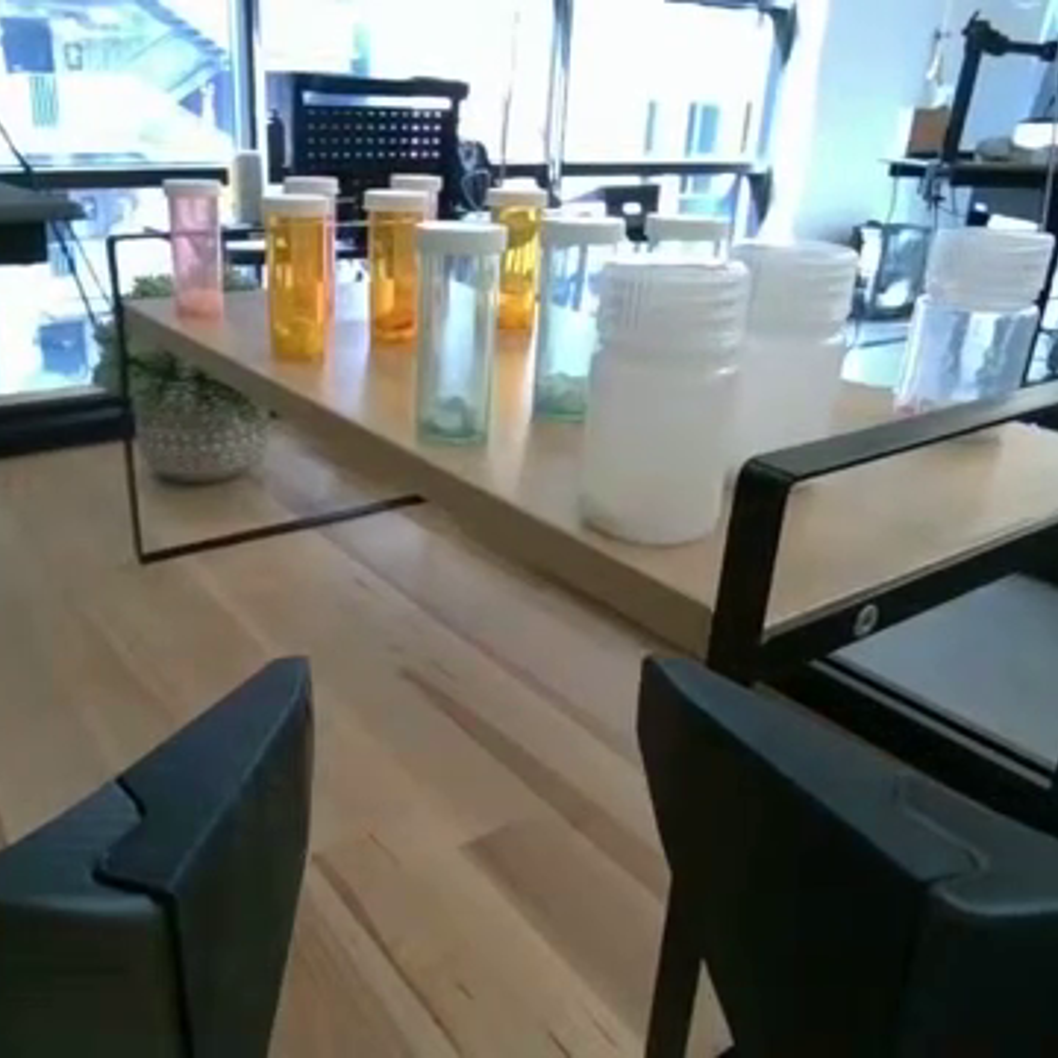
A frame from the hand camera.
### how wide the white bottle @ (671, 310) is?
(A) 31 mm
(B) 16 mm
(A) 31 mm

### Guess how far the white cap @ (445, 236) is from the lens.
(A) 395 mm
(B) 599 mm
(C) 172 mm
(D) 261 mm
(D) 261 mm

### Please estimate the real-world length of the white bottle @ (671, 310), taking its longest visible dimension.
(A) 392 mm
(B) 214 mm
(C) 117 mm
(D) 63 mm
(D) 63 mm

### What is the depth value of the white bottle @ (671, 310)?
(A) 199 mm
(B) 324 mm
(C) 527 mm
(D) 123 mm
(A) 199 mm

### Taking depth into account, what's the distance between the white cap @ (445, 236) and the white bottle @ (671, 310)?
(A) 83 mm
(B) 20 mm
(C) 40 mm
(A) 83 mm

